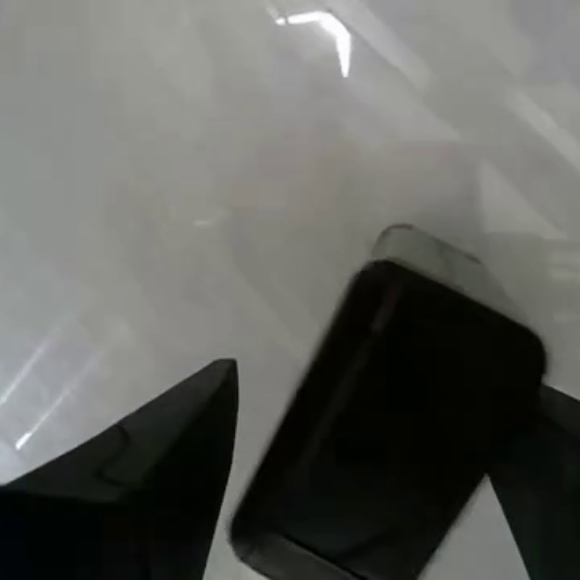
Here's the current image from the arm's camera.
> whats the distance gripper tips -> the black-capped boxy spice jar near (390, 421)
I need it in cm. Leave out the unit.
2.2
